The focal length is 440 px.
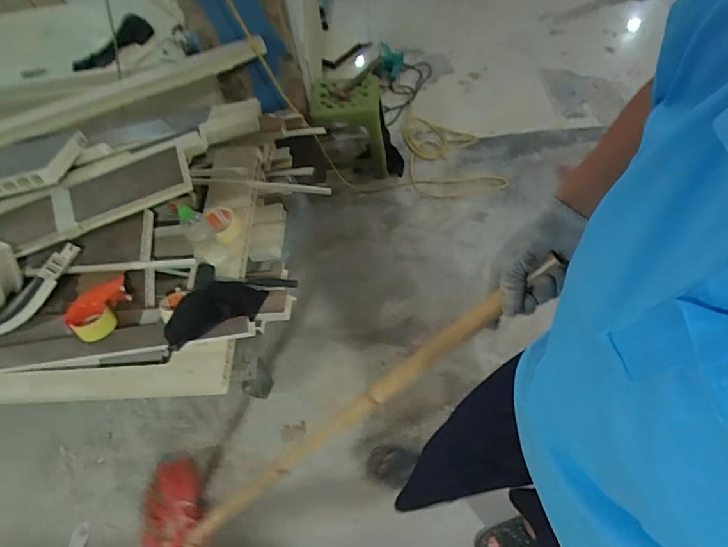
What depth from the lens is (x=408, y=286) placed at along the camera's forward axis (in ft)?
5.09

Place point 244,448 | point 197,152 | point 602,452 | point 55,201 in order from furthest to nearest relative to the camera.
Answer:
point 244,448
point 197,152
point 55,201
point 602,452

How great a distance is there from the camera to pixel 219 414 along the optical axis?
1329mm

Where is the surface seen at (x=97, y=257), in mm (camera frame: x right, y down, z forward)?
(-659, -39, 1084)

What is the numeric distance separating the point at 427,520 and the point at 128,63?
1834 mm

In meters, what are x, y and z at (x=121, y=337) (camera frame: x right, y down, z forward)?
(-0.577, 0.152, 1.044)

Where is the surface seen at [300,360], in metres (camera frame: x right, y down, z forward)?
(-0.204, 0.278, 1.404)

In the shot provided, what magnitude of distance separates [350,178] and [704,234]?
60.90 inches

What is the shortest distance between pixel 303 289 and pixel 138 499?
29.98 inches

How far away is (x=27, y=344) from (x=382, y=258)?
1030 millimetres

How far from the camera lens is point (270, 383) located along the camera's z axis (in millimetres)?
1301

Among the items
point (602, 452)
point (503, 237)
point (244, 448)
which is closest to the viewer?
point (602, 452)

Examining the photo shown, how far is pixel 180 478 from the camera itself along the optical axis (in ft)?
3.79

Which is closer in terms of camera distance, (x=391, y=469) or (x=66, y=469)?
(x=391, y=469)

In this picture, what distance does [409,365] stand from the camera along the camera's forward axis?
576 mm

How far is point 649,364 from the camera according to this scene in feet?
0.83

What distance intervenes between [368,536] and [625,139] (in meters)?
1.11

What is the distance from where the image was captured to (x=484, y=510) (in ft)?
3.73

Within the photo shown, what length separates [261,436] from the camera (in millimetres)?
1302

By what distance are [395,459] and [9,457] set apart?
117.3 centimetres

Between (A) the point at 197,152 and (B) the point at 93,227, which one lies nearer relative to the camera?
(B) the point at 93,227

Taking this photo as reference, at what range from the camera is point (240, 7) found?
1.14 metres
